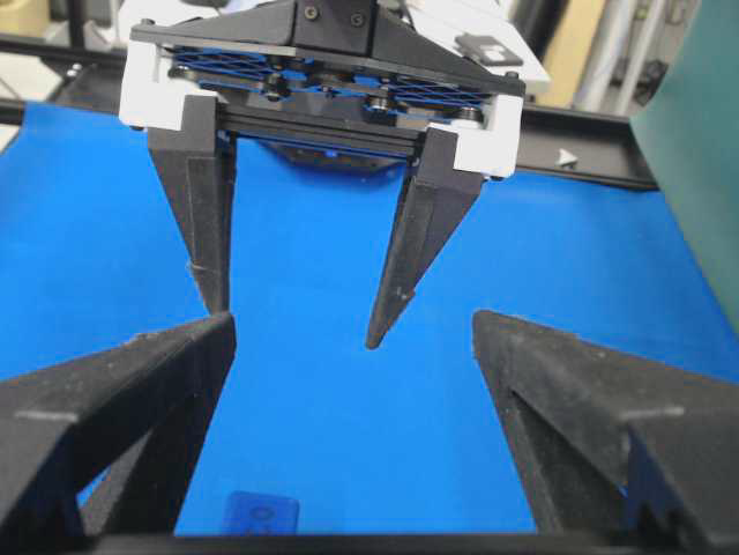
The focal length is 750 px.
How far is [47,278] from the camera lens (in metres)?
0.565

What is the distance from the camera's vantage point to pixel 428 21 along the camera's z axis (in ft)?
3.990

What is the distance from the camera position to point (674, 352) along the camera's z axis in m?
0.609

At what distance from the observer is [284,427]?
49.7cm

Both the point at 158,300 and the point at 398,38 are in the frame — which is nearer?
the point at 398,38

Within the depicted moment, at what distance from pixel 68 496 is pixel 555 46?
2174 mm

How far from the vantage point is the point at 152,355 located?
0.116m

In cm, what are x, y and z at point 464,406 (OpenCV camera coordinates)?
(7.2, 8.5, 53.5)

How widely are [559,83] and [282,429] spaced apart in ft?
6.064

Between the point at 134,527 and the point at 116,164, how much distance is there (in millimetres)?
628

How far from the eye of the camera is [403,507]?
0.466 meters

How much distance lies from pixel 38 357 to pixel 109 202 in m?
0.189

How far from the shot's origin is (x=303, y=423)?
0.503 meters

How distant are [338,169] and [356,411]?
292 millimetres

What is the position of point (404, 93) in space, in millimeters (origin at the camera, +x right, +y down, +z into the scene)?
(13, -62, 240)

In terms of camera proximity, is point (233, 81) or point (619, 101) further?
point (619, 101)

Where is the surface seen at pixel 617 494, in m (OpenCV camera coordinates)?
(0.038, 0.031, 0.114)

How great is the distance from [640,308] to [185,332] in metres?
0.579

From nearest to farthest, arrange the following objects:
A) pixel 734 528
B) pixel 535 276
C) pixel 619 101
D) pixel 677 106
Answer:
pixel 734 528 → pixel 535 276 → pixel 677 106 → pixel 619 101

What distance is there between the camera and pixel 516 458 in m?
0.132

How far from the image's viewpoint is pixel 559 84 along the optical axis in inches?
83.07

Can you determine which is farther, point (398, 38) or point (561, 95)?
point (561, 95)

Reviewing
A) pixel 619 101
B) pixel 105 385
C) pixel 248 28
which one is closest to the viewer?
pixel 105 385
